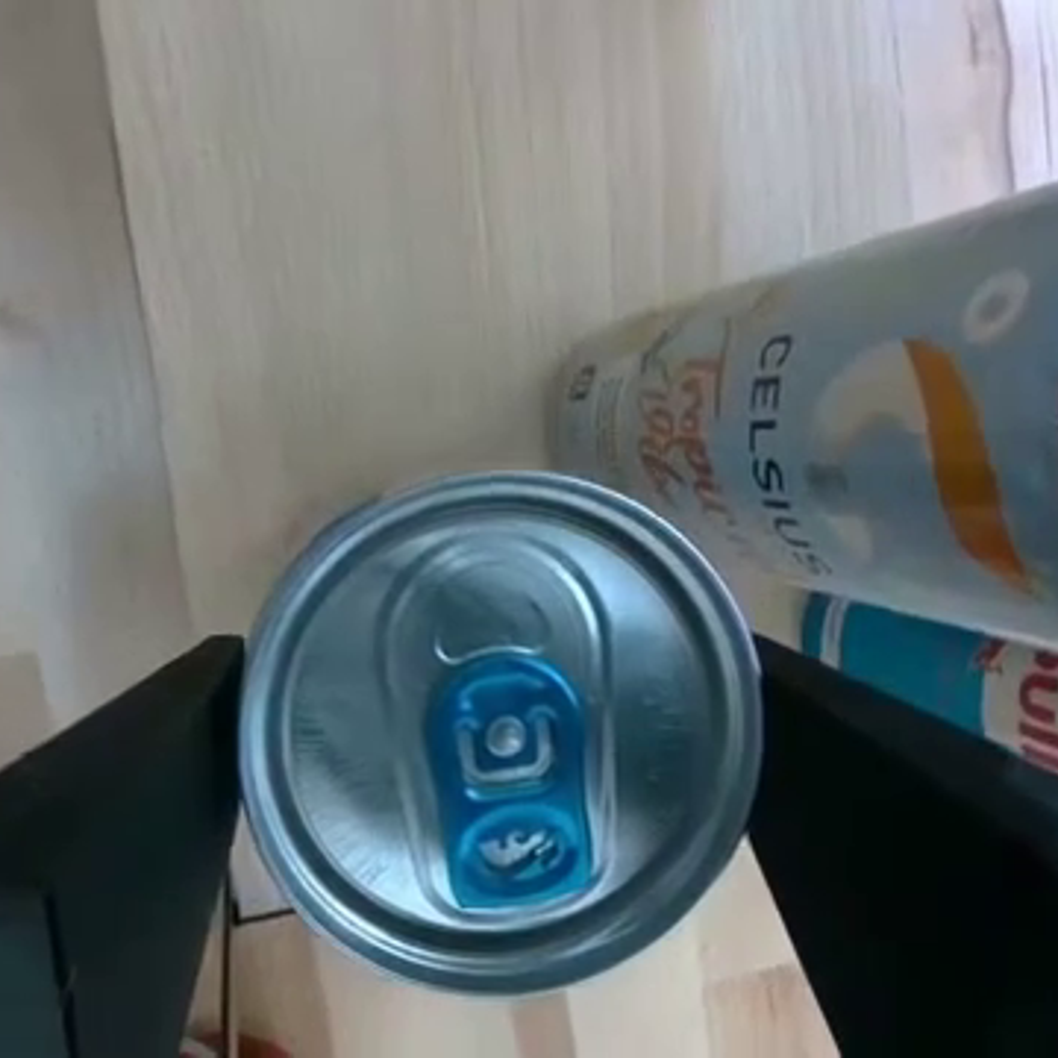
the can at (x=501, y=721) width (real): 51mm
